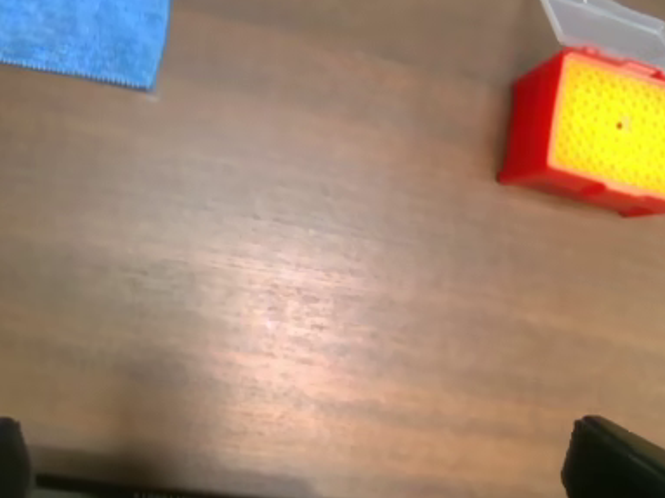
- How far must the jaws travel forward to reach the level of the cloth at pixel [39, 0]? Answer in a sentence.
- Depth-wise, along the approach, the cloth lies in front of the fingers by 30.6 cm.
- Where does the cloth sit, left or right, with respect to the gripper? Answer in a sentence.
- The cloth is positioned to the gripper's left.
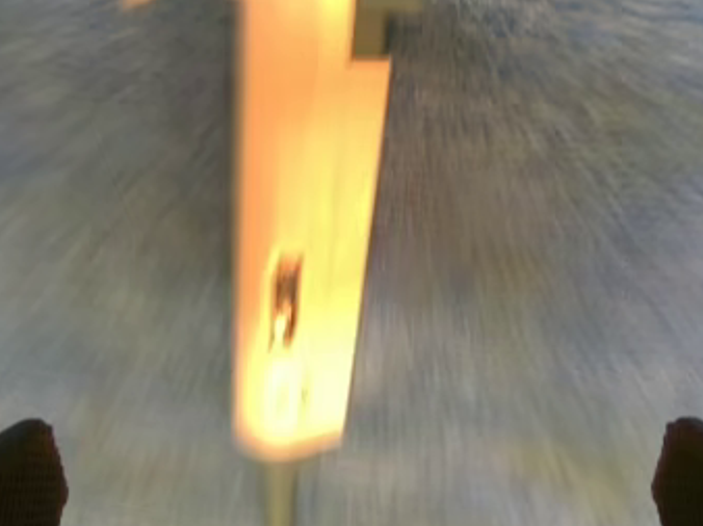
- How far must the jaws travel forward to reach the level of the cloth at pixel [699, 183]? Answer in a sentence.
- Depth-wise, along the approach, the cloth lies in front of the fingers by 8.4 cm.
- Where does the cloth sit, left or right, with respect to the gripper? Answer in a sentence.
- The cloth is positioned to the gripper's right.
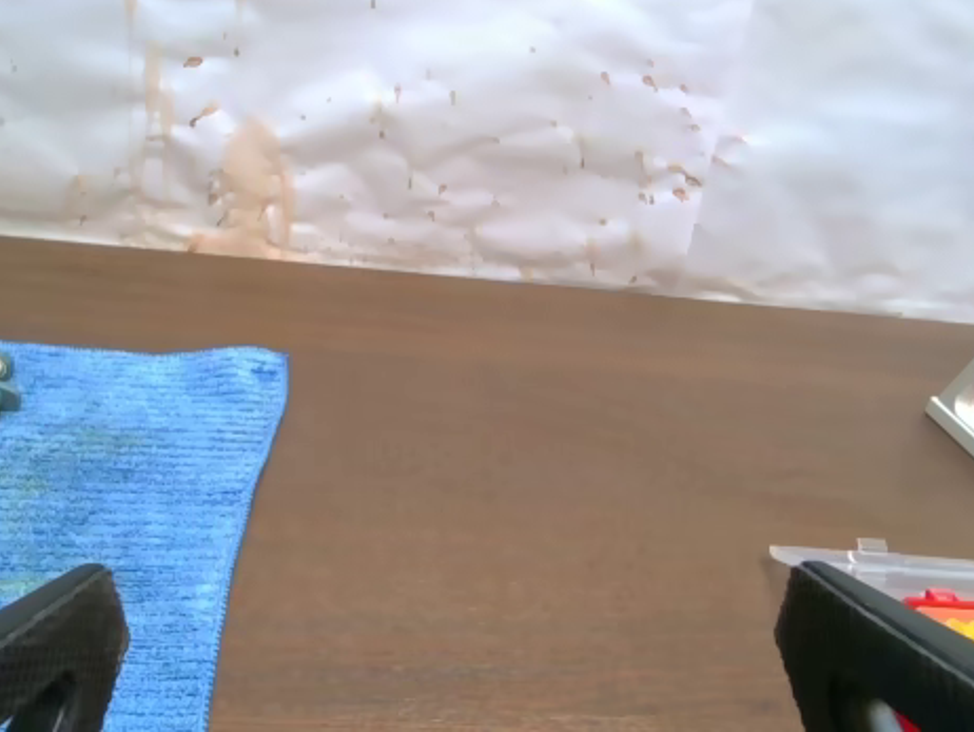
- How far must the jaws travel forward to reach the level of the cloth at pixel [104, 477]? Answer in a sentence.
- Depth-wise, along the approach, the cloth lies in front of the fingers by 19.6 cm.
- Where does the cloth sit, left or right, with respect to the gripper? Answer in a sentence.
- The cloth is positioned to the gripper's left.
